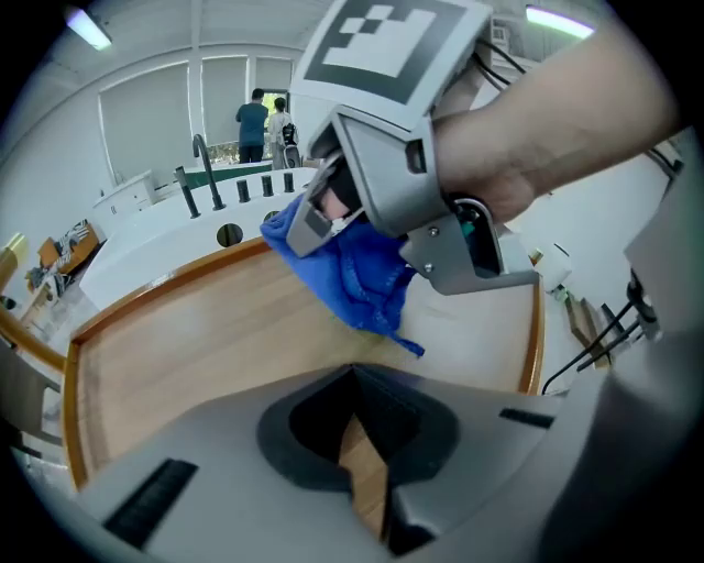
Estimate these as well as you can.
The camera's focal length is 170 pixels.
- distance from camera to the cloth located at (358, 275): 5.3 inches
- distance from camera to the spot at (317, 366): 4.2 inches
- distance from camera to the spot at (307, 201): 4.4 inches
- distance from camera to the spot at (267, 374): 3.8 inches
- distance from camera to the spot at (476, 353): 4.9 inches
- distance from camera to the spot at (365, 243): 5.4 inches
